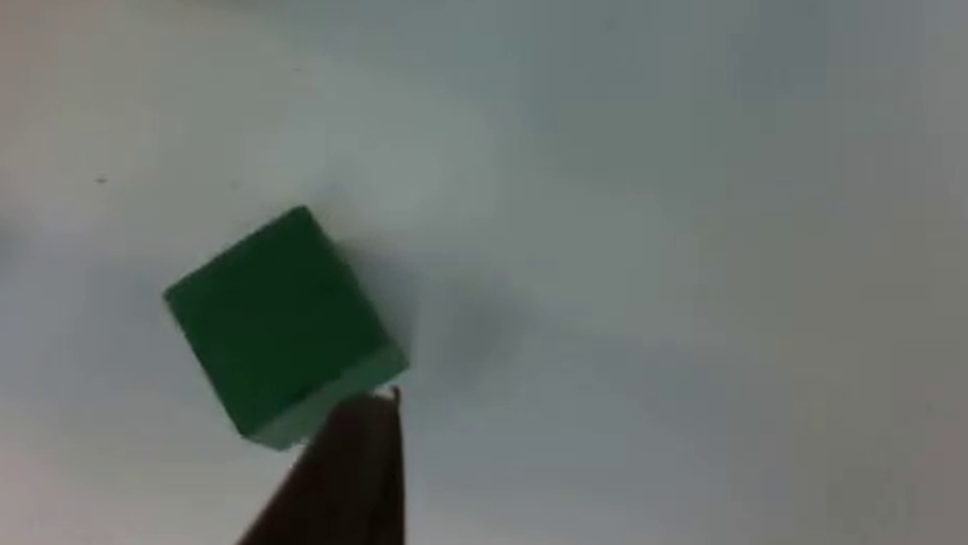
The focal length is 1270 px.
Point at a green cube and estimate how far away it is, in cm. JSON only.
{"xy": [280, 324], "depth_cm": 35.8}
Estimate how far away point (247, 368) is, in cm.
35.4
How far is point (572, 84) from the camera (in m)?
0.428
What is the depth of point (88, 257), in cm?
42.2
